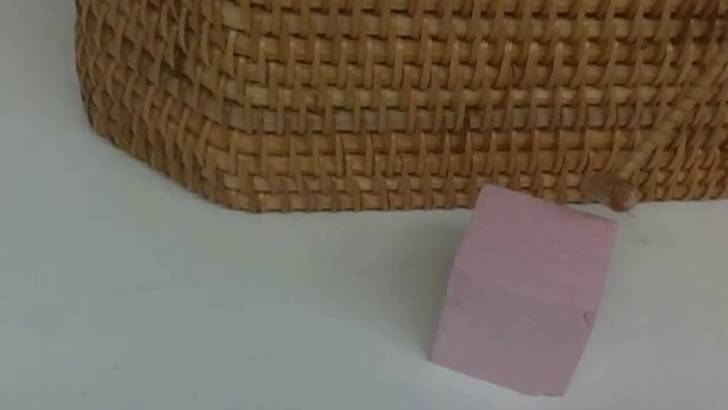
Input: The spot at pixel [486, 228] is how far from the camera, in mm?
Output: 258mm
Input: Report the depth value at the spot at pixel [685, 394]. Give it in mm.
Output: 273mm
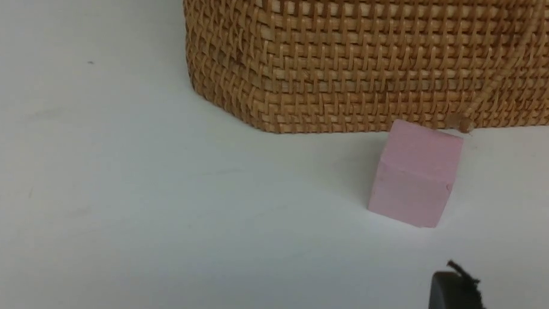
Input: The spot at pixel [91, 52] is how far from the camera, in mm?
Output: 348mm
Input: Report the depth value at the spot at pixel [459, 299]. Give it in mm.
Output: 96mm
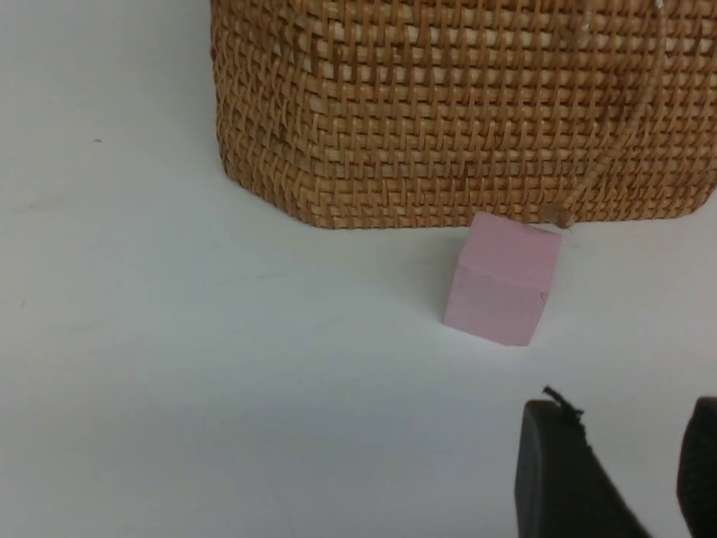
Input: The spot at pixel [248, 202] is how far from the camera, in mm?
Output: 313mm
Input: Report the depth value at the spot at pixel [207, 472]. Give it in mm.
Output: 217mm
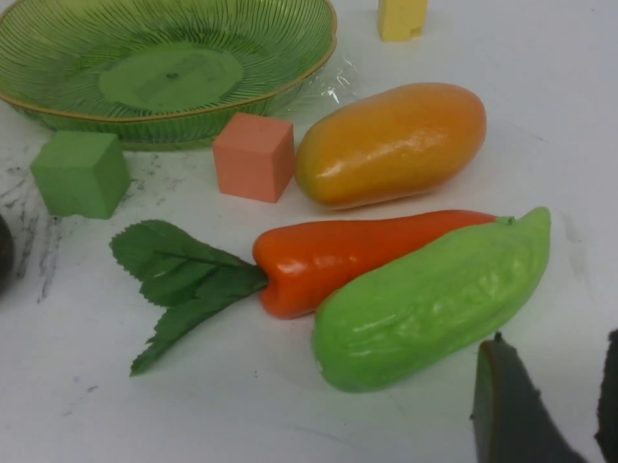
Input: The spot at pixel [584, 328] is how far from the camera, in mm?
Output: 269mm
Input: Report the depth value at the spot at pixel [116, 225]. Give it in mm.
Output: 328mm
